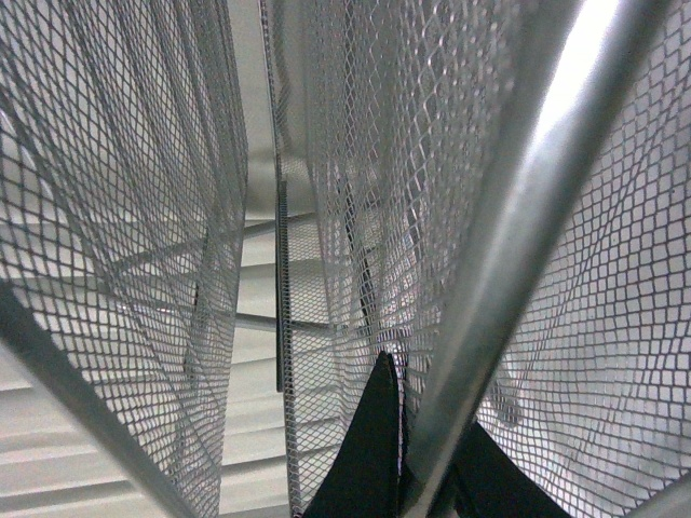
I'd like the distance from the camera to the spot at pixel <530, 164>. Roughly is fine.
~0.06m
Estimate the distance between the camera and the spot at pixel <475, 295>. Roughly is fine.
~0.07m
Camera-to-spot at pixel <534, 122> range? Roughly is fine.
~0.06m
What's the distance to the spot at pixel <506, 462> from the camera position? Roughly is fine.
~0.07m
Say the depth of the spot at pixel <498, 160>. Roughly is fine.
~0.06m
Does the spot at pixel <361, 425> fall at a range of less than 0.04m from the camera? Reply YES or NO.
NO
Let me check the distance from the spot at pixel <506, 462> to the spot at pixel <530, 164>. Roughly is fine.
~0.05m
